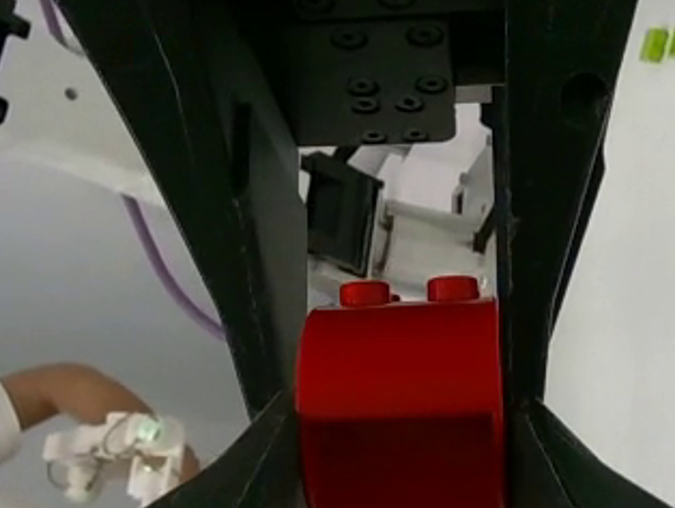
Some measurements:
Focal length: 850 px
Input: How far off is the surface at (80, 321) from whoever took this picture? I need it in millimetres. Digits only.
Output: 1857
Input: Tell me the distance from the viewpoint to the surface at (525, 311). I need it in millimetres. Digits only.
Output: 148
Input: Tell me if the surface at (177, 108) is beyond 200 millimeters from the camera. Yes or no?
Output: No
